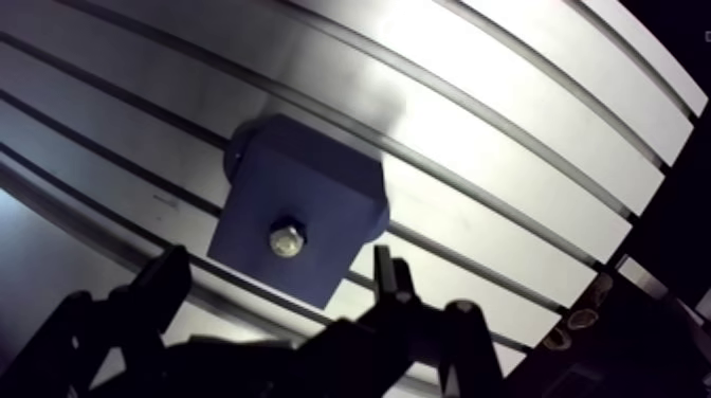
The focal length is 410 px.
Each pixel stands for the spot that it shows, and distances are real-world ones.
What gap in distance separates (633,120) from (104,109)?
38.9 cm

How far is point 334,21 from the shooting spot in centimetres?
23.2

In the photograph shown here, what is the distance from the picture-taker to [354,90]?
0.801ft

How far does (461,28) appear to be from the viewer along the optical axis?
224 millimetres

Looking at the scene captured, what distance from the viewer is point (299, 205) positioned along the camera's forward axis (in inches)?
7.92

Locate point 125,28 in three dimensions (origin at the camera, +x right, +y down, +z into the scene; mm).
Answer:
(-158, -127, 231)

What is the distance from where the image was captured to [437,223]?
0.280 metres

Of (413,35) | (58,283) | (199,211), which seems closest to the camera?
(413,35)

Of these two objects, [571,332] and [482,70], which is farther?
[571,332]

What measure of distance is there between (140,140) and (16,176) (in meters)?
0.160

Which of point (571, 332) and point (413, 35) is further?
point (571, 332)

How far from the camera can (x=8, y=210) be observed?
0.280 meters

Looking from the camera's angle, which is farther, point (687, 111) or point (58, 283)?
point (58, 283)

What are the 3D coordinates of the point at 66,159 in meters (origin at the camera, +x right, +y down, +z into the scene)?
(-0.234, -0.042, 0.271)

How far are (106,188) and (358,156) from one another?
202 mm

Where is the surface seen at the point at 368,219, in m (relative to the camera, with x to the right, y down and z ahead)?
(0.009, 0.005, 0.202)

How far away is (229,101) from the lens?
25.0 centimetres

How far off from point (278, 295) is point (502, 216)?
0.180m

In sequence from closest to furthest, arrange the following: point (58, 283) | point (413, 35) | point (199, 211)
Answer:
point (413, 35) → point (199, 211) → point (58, 283)

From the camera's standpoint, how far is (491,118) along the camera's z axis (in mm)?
254

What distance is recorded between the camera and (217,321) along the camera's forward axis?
0.310 metres

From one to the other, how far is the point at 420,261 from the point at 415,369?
4.51 inches

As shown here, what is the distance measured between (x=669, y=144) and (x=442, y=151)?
0.624ft
